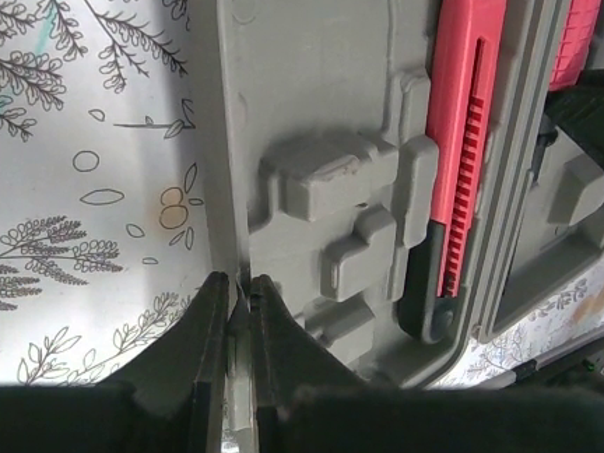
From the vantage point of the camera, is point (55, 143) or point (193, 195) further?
point (193, 195)

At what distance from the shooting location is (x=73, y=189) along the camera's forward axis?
0.128 meters

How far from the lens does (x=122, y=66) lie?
122mm

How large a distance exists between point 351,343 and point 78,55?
0.137m

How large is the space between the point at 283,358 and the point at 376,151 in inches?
3.65

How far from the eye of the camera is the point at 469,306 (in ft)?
0.801

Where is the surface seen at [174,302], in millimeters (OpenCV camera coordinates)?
(-40, 24, 167)

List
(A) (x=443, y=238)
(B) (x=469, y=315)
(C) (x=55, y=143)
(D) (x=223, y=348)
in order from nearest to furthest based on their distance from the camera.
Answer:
(D) (x=223, y=348), (C) (x=55, y=143), (A) (x=443, y=238), (B) (x=469, y=315)

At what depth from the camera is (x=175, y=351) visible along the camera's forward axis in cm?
8.9

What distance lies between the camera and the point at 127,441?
0.116 feet

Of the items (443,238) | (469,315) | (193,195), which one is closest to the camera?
(193,195)

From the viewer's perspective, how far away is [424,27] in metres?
0.170

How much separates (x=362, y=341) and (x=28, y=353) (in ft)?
0.384

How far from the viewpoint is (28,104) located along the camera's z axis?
112 millimetres

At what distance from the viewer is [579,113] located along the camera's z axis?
0.690ft

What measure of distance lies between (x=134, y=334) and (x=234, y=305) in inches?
2.07

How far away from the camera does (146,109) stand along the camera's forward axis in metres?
0.131

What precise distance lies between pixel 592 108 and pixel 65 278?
7.49 inches

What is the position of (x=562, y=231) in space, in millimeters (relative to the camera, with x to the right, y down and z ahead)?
(144, 3, 316)

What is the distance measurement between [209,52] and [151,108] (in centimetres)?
2.7

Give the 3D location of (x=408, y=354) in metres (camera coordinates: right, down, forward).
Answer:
(0.047, 0.057, 0.249)

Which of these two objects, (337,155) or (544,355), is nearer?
(337,155)

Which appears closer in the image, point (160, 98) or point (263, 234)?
point (160, 98)
